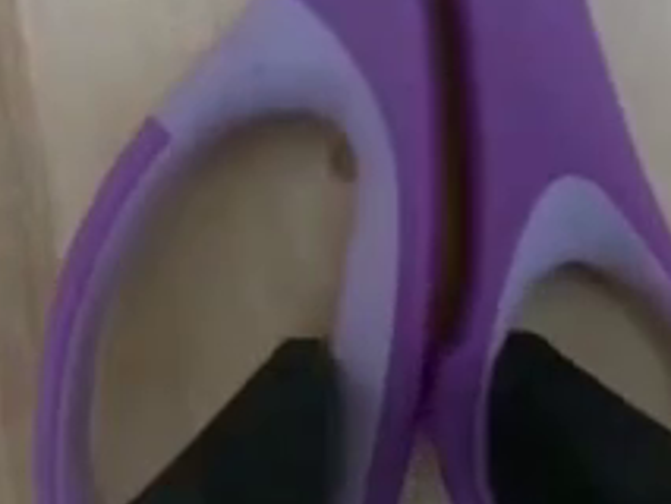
What depth would a depth sensor at the camera report for the handles at (430,228)? [centimeters]
9.0 cm
Based on this photo, what's the distance between point (74,237) and the handles at (430,228)? [centimeters]
3.1 cm
Give me the range from the camera to point (493,240). [centimeters]
9.1 cm
Roughly how far is point (669,348) from point (480,392) in the actual scene? [centimeters]
1.8 cm
What's the distance from my viewpoint to point (480,392)? [centimeters]
9.4 cm
Is point (562,332) further away from the camera than point (281,470)? Answer yes or no.
yes
Along the viewing direction, how far away is point (669,348)? [centimeters]
9.5 cm
